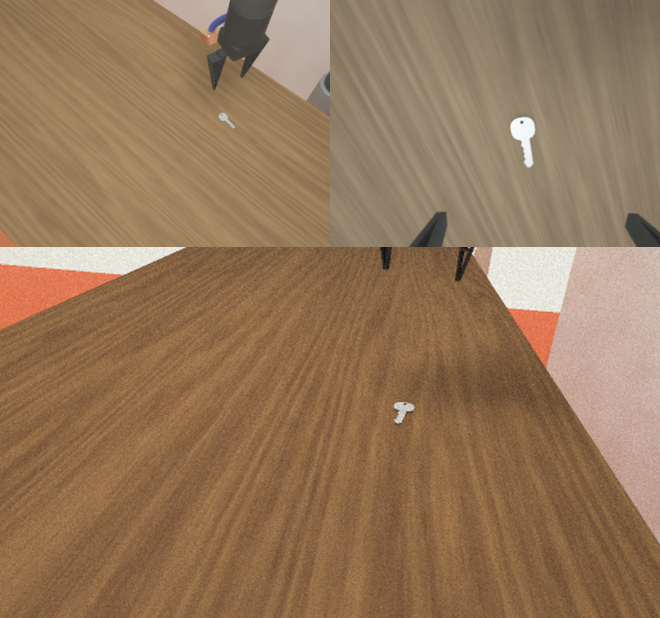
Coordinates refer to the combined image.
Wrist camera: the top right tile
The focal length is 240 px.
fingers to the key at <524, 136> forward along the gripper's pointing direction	13.1 centimeters
